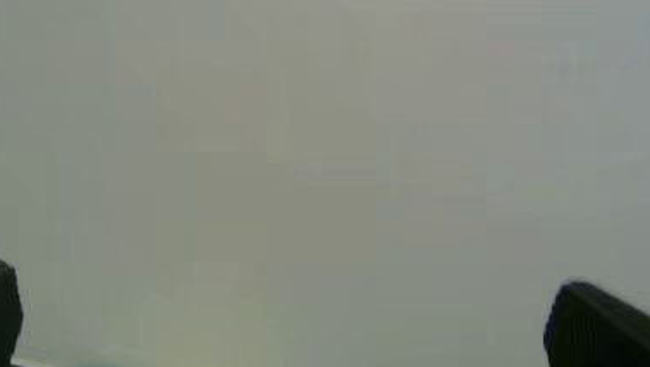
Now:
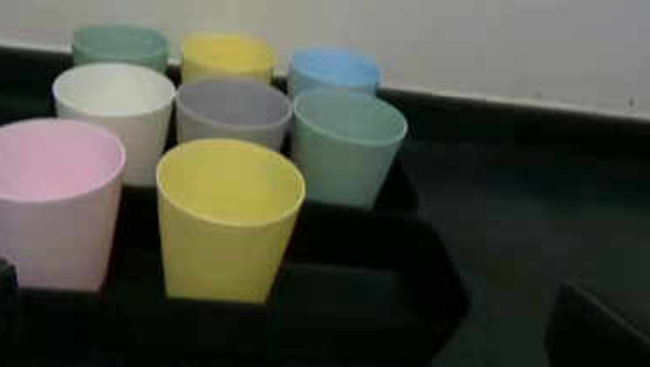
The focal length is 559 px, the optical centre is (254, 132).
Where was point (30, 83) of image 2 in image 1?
out of view
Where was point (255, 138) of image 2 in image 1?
out of view
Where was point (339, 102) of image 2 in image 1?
out of view
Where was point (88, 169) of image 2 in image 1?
out of view
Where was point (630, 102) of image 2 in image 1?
out of view
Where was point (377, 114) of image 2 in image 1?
out of view
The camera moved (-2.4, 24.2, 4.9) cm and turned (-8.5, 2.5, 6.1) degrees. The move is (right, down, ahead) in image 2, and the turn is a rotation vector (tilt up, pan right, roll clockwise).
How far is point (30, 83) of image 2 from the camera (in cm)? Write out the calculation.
Match in image 1: out of view, so can't triangulate
Depth by eye: about 51.0 cm
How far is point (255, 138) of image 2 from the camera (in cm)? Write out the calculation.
Match in image 1: out of view, so can't triangulate
Depth by eye: about 33.0 cm
